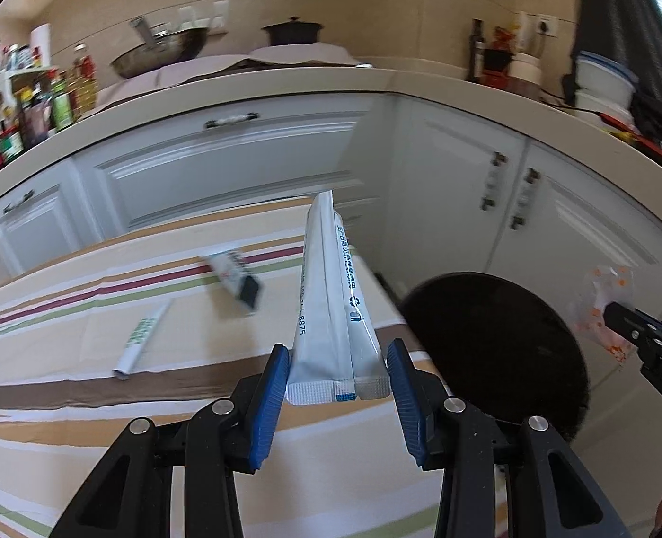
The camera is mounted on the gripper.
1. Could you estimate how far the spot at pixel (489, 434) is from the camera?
2.4 inches
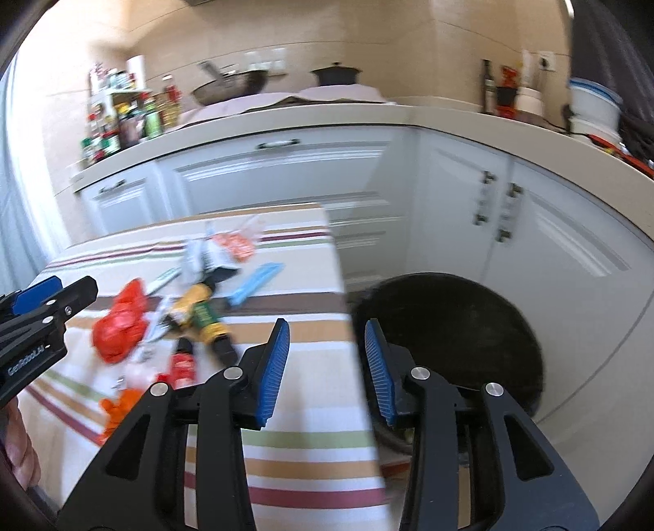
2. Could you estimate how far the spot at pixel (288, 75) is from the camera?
37.4 inches
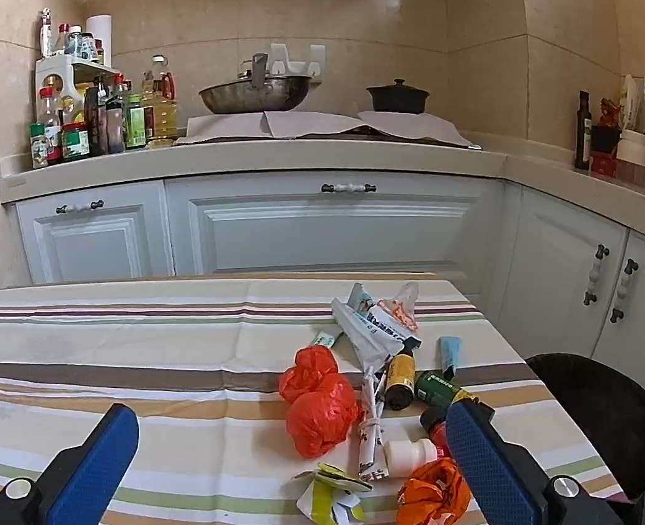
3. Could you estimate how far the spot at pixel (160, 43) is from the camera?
43.0 inches
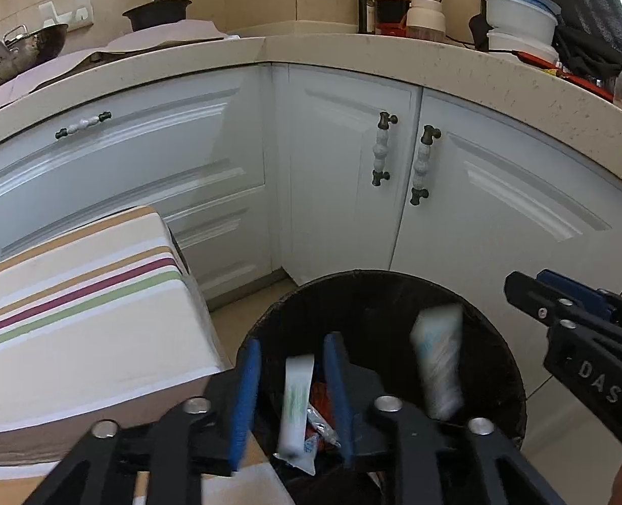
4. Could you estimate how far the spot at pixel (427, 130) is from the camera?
14.0 inches
